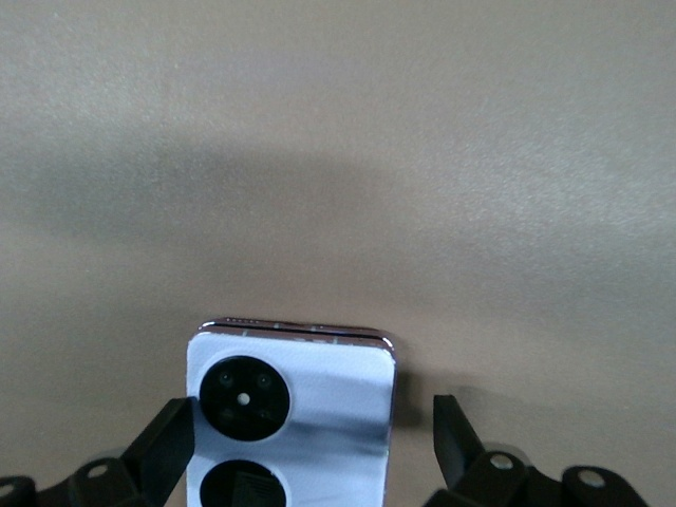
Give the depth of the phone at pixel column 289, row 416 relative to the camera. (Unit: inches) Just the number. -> 5.8
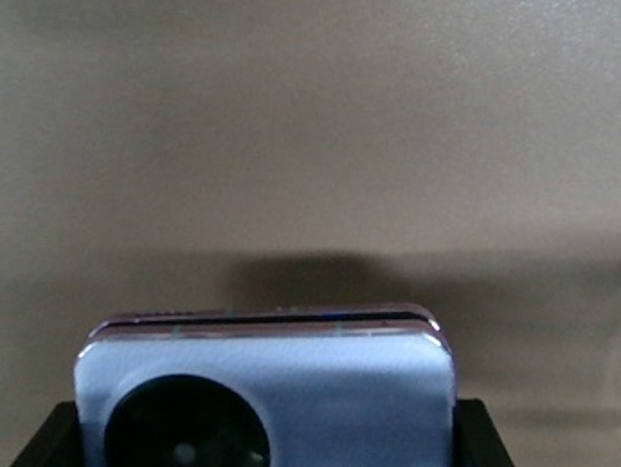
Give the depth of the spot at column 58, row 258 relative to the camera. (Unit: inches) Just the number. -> 7.2
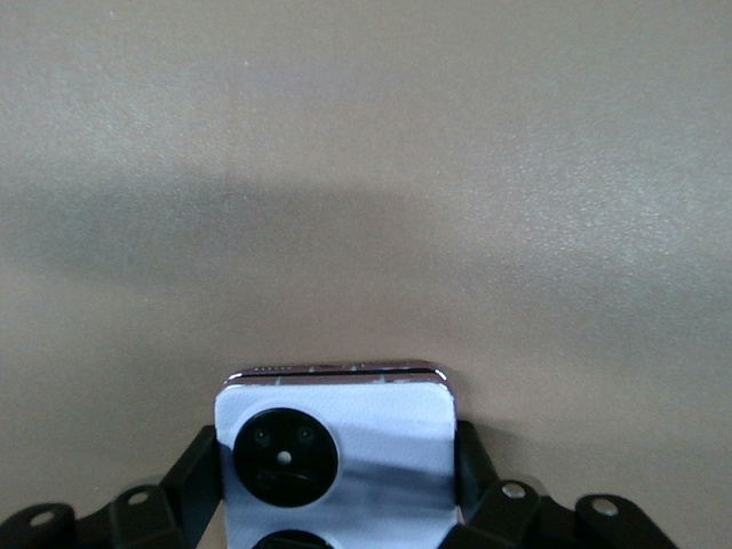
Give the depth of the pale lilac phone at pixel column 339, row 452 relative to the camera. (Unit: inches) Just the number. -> 5.4
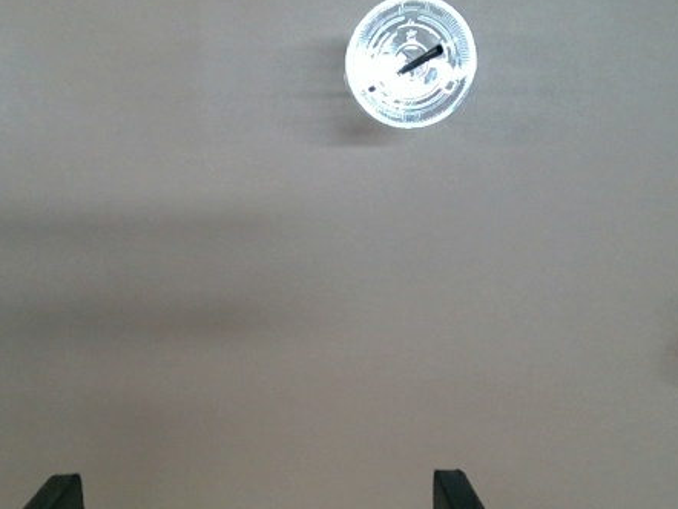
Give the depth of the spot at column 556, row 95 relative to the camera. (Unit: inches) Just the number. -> 23.7
